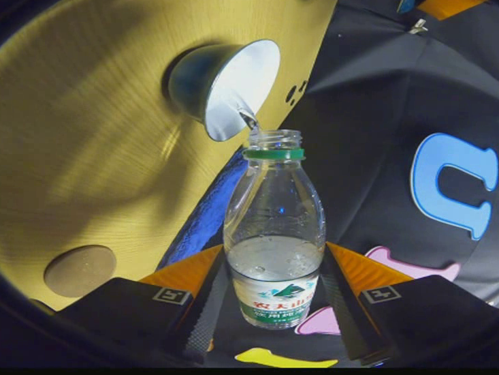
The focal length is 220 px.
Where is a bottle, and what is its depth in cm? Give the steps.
Pixel: (275, 216)
Edge pixels: (223, 228), (325, 228)
Span in the image = 325 - 223 = 102 px
Actual span ≈ 5.8 cm
Distance from the camera = focal length × actual span / span in the image = 220 × 5.8 / 102 = 12.5 cm
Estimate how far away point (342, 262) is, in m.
0.116
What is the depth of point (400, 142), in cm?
60.5
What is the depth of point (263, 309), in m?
0.121
